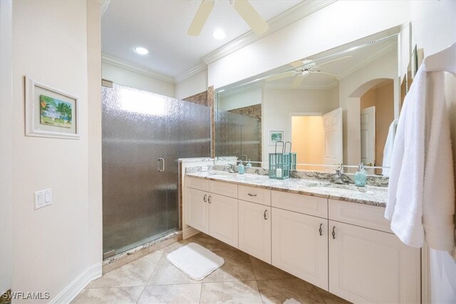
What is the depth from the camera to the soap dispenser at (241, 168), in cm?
243.6
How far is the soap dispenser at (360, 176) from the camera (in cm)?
154.3
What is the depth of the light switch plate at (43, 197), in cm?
120.8
